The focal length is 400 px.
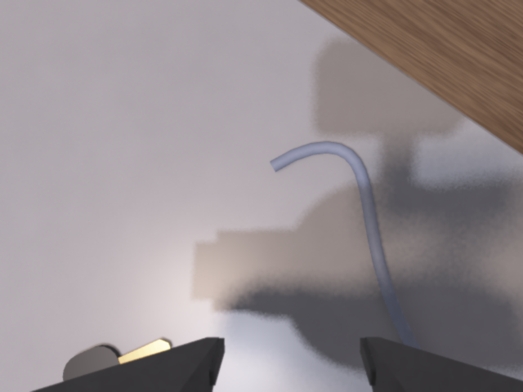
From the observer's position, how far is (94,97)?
212 mm

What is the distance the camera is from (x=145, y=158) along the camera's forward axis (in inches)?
8.06

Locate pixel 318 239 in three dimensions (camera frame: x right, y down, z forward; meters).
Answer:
(0.028, 0.021, 0.190)

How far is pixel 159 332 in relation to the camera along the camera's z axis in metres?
0.192

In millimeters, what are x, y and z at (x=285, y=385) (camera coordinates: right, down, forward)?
(11, 87, 183)

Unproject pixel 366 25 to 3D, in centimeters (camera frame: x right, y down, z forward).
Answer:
(28.4, -46.1, 105.6)

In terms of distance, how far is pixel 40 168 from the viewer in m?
0.209

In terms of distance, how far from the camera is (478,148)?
0.188 meters

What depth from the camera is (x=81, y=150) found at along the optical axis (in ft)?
0.684

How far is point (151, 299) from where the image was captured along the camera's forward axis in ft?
0.639

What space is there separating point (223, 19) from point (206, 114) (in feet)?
0.173

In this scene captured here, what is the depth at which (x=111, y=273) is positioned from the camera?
198mm

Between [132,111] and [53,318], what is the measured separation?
108 mm

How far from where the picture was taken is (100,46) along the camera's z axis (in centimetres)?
21.6

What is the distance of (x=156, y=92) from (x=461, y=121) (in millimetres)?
155
